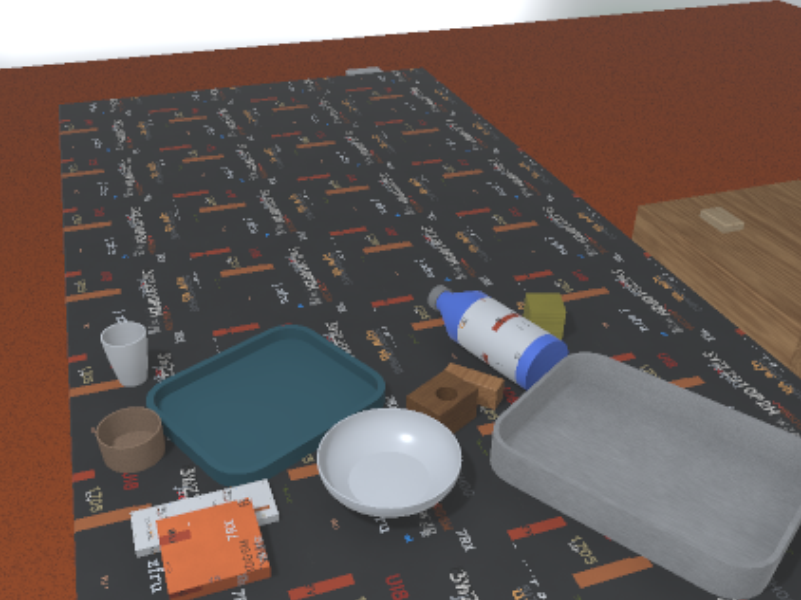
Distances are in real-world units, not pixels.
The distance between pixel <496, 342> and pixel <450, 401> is 10 cm.
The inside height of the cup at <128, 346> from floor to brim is 5 cm.
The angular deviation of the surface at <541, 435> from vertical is 90°.
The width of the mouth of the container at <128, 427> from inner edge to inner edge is 6 cm.
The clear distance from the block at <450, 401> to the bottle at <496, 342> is 6 cm.
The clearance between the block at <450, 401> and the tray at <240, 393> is 4 cm.
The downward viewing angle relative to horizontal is 32°.
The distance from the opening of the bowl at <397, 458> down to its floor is 3 cm.
